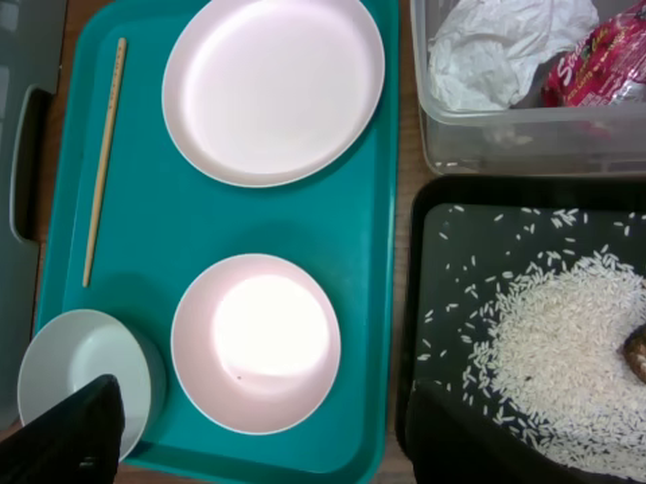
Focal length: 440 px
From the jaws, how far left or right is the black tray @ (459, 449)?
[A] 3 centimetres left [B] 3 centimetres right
[B] 3 centimetres right
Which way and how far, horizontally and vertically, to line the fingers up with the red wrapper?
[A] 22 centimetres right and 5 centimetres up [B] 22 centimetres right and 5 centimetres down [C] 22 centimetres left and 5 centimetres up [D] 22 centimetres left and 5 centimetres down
[A] 22 centimetres right and 5 centimetres up
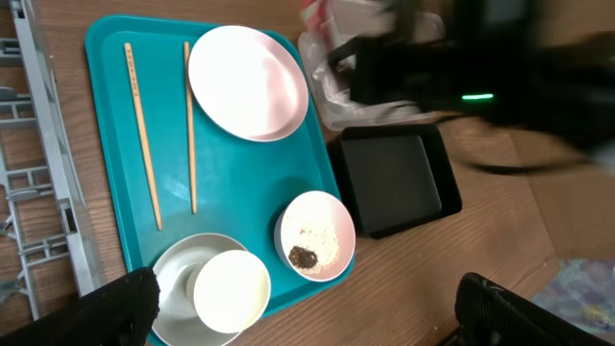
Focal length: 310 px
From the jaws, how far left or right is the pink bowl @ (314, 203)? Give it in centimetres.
1 centimetre right.
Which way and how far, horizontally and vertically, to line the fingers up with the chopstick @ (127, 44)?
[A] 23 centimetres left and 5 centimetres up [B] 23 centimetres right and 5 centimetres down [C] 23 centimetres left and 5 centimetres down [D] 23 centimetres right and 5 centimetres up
[A] 23 centimetres left and 5 centimetres up
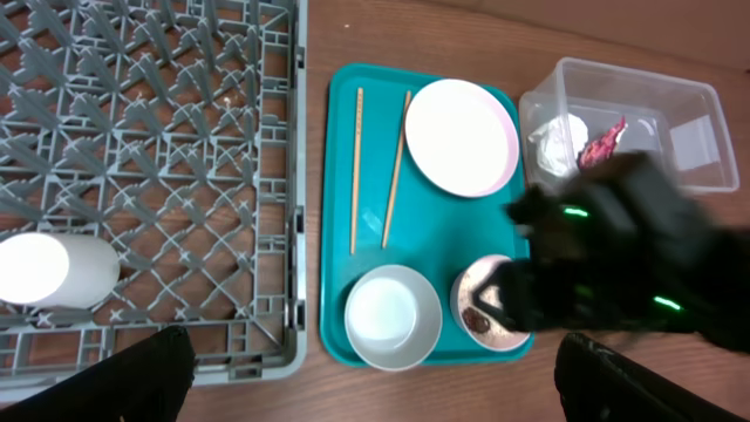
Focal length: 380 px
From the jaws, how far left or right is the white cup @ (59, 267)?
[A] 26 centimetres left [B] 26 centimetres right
[A] 26 centimetres left
